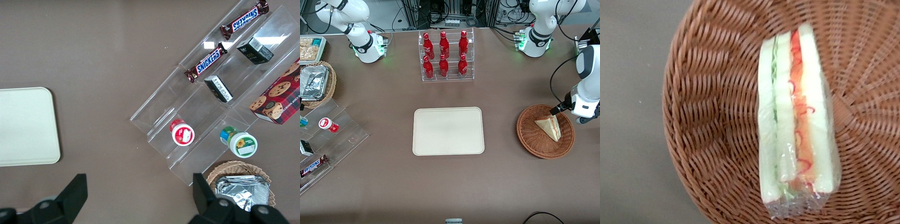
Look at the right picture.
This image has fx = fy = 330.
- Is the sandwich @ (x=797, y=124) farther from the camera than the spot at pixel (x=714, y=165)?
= no
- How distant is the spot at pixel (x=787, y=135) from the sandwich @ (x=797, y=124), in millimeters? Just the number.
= 10
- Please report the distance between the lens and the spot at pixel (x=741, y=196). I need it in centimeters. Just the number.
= 32.2
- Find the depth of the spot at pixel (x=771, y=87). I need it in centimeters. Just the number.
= 25.6
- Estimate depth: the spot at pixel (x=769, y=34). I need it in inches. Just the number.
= 12.2
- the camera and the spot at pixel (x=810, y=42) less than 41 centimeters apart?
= yes
